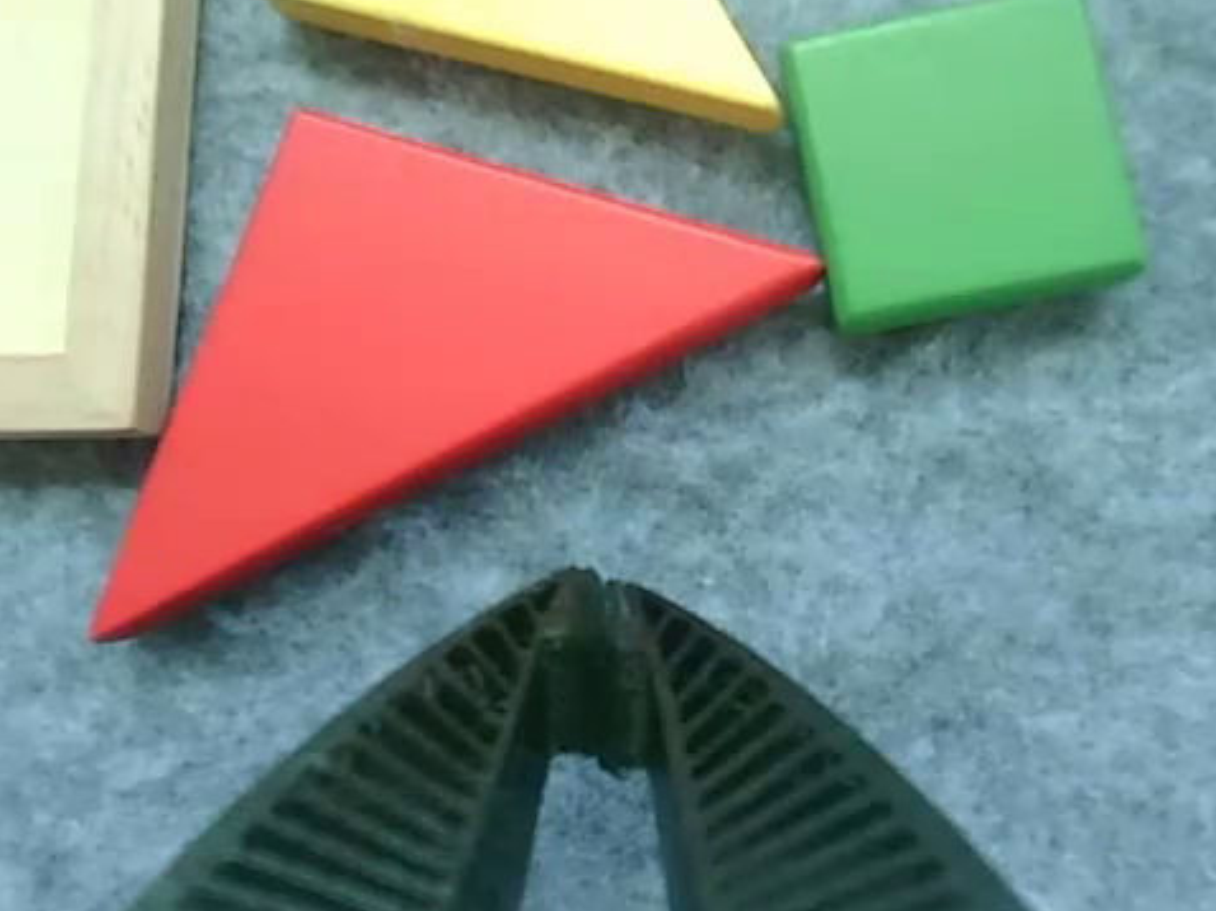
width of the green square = 3.4 cm.
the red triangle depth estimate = 13.1 cm.
